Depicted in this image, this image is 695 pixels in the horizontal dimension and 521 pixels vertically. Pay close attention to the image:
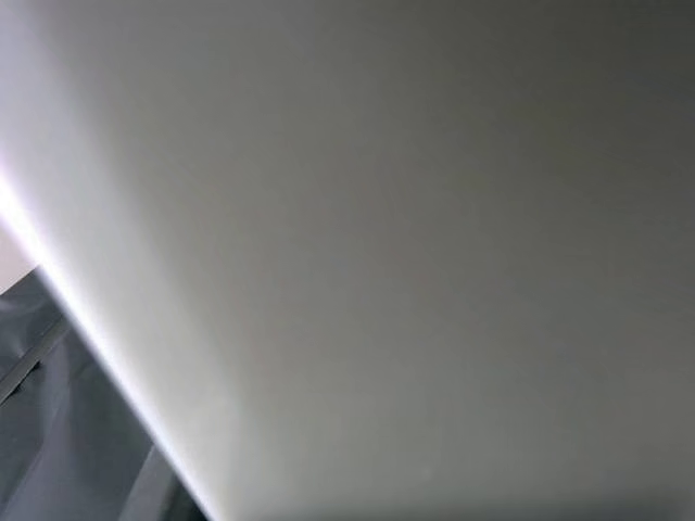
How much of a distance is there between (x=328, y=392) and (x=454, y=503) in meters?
0.033

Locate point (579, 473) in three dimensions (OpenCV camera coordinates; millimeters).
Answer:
(39, 37, 75)

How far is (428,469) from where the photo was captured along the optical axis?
0.076 m

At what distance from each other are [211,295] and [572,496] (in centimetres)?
7.1

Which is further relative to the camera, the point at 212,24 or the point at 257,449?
the point at 257,449

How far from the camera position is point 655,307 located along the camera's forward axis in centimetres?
6.4

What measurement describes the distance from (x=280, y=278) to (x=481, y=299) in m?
0.029

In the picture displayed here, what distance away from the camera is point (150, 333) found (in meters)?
0.069

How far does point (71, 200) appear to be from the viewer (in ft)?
0.210

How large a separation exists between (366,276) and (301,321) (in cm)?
1.2

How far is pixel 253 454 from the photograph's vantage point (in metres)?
0.078

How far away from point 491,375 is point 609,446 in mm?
25

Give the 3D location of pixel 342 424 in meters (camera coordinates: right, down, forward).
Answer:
(-0.001, 0.027, 0.073)

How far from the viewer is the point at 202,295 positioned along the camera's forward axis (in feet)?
0.214

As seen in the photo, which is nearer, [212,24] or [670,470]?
[212,24]

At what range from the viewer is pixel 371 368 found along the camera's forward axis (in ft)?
0.222

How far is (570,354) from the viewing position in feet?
0.211

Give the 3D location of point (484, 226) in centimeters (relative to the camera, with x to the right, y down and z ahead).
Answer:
(1.8, -0.4, 6.0)

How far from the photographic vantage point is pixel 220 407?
7.4cm
